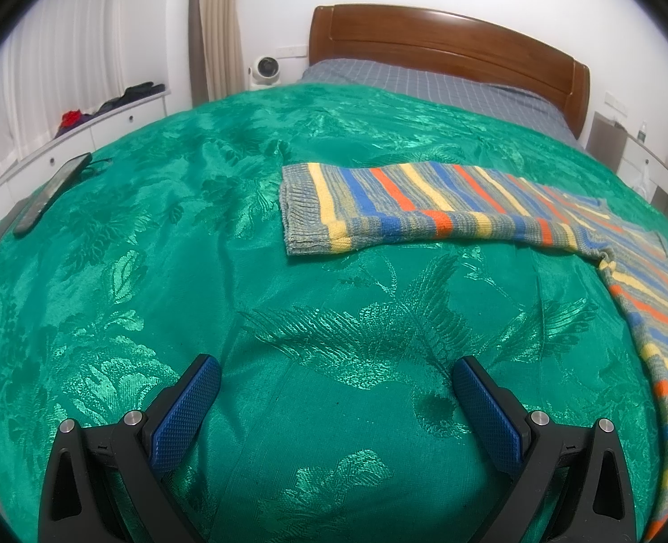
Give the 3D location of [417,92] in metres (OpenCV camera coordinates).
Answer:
(0.354, -0.767, 0.962)

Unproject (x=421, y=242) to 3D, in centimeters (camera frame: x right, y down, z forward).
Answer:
(4.6, -1.5, 14.0)

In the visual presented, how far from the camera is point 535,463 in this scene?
0.137 ft

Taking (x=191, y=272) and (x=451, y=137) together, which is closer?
(x=191, y=272)

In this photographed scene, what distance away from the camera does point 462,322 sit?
0.347 feet

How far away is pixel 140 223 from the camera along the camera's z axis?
14.5 centimetres

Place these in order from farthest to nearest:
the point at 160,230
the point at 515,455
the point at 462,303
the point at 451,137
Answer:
1. the point at 451,137
2. the point at 160,230
3. the point at 462,303
4. the point at 515,455

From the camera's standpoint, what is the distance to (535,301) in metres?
0.11

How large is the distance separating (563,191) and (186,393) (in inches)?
15.99

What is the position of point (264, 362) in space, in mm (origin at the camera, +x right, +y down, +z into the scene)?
(-25, 32, 94)

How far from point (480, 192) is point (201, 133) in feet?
1.10

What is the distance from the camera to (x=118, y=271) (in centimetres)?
11.4

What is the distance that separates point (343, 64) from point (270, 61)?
667mm

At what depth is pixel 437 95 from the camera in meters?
0.95

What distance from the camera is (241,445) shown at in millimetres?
71

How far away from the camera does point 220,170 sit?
0.21 m

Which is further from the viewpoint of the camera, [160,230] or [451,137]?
[451,137]

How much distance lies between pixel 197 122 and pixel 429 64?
1.46m

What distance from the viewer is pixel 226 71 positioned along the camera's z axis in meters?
1.56

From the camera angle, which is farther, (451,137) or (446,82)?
(446,82)

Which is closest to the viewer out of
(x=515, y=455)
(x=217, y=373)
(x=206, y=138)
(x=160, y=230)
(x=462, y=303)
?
(x=515, y=455)

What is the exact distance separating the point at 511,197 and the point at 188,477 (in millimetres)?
267

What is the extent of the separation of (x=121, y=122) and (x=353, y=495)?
6.353 ft
